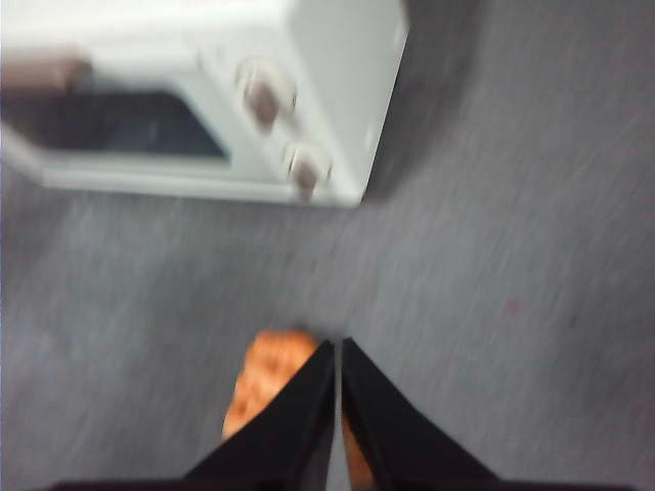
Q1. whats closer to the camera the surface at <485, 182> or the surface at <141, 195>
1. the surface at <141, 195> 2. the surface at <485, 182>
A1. 2

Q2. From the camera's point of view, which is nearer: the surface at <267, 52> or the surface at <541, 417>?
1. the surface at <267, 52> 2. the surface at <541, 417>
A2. 1

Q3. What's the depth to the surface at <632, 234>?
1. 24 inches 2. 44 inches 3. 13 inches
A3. 3

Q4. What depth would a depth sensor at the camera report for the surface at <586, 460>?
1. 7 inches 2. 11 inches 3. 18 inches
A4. 2

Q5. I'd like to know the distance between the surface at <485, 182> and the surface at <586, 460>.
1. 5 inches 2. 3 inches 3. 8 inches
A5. 3

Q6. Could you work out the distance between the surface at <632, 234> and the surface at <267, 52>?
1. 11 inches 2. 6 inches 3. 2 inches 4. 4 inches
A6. 1

